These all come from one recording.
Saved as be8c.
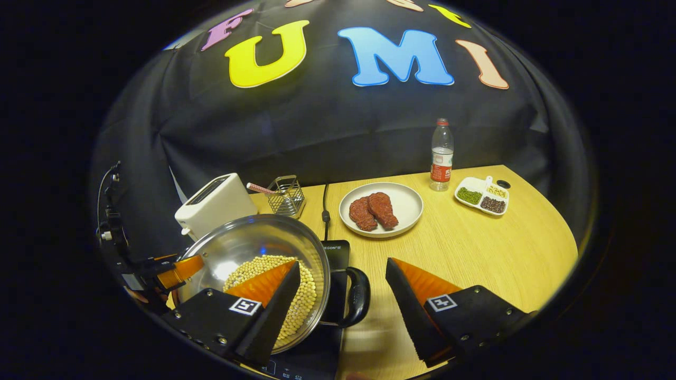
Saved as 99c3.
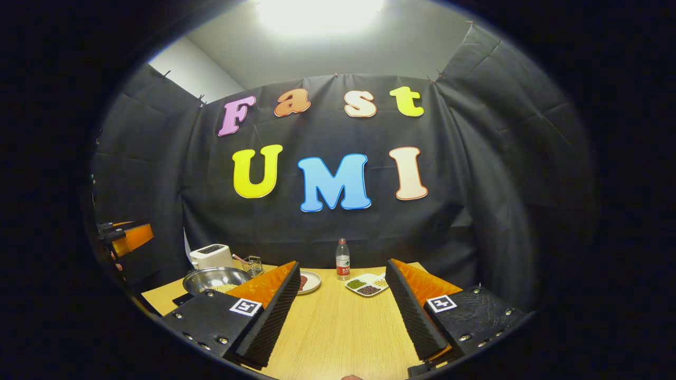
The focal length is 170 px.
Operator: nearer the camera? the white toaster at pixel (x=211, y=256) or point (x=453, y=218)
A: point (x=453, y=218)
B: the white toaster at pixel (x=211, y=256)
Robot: B: the white toaster at pixel (x=211, y=256)
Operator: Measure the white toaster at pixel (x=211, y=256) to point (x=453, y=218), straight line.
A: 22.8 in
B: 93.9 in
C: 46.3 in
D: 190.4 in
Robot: C: 46.3 in
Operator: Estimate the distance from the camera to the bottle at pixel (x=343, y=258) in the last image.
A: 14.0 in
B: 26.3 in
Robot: B: 26.3 in
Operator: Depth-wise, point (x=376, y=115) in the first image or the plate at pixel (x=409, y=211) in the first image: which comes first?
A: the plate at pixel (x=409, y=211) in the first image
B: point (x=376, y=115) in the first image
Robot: A: the plate at pixel (x=409, y=211) in the first image
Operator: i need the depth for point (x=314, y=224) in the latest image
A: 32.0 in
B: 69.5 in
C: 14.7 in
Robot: A: 32.0 in
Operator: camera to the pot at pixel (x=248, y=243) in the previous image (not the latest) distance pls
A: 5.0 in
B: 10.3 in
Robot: B: 10.3 in
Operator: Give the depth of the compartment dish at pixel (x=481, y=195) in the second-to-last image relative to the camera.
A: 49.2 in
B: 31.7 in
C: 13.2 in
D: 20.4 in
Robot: C: 13.2 in
